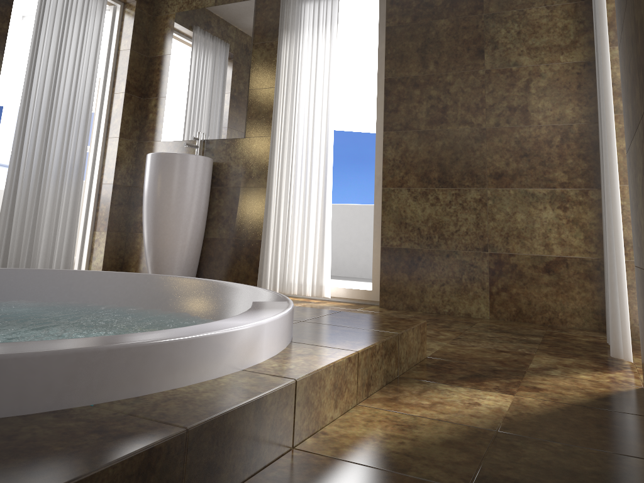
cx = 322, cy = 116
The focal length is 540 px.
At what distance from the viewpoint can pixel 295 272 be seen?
3488mm

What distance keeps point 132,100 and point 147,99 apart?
0.42 feet

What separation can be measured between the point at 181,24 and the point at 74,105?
109 centimetres

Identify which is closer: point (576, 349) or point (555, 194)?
point (576, 349)

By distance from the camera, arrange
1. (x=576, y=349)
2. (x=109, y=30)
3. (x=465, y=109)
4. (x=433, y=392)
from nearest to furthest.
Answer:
1. (x=433, y=392)
2. (x=576, y=349)
3. (x=465, y=109)
4. (x=109, y=30)

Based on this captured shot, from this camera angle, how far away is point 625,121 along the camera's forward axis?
69.3 inches

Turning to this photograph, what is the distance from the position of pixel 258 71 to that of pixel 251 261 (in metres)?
1.35

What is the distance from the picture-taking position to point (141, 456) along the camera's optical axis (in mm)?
702

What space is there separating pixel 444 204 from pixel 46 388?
8.67 feet

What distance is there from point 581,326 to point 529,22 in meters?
1.69

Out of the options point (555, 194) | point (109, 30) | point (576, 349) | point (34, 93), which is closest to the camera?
point (576, 349)

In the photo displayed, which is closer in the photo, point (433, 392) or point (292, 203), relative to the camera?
point (433, 392)

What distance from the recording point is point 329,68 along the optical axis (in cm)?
369

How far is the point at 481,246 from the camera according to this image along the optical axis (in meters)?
3.07

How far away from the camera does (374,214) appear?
3.49 m

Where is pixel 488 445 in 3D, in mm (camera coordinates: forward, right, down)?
(1116, 343, 676)

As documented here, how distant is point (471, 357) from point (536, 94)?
168 centimetres

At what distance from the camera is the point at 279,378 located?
1076 mm

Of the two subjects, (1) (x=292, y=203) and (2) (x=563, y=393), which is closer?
(2) (x=563, y=393)

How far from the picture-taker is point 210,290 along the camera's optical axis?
7.05 feet

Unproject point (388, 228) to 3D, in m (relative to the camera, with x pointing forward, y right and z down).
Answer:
(3.32, 0.41, 0.69)

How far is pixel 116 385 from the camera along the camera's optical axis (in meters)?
0.90

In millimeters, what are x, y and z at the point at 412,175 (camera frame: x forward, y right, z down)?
(3329, 557, 363)
